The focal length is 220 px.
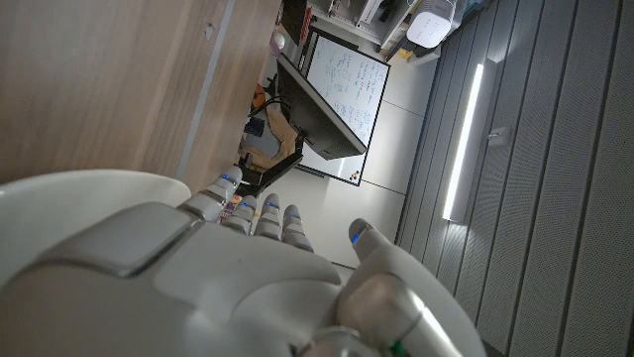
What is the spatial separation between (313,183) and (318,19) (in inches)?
61.99

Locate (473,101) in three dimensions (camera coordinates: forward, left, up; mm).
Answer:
(1773, -1294, 613)

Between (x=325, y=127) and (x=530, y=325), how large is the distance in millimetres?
1465

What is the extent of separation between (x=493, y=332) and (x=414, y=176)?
4.746 feet

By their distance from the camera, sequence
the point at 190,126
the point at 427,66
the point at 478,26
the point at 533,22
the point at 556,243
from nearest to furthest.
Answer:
1. the point at 190,126
2. the point at 556,243
3. the point at 533,22
4. the point at 478,26
5. the point at 427,66

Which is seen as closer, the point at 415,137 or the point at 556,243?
the point at 556,243

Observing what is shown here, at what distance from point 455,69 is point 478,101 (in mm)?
710

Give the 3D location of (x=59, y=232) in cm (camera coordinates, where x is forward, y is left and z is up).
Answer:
(11.4, 13.1, -2.3)

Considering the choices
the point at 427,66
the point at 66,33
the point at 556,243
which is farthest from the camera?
the point at 427,66

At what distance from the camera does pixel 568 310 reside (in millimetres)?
1037

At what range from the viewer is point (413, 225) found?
2252mm

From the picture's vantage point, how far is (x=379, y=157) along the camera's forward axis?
2458 millimetres

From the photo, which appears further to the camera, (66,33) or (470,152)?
(470,152)

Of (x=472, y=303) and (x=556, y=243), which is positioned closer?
(x=556, y=243)

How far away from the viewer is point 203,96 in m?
0.265

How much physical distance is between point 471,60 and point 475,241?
5.195 feet

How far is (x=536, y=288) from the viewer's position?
1176mm

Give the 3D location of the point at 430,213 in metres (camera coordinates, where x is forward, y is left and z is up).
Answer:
(2.072, -1.111, -0.260)

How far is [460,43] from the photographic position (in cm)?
230.9

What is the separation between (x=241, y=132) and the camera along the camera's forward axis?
1.646ft

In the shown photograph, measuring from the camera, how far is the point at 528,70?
153.0 cm

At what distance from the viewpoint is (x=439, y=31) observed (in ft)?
5.870

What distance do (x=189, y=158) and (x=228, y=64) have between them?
13.7 cm
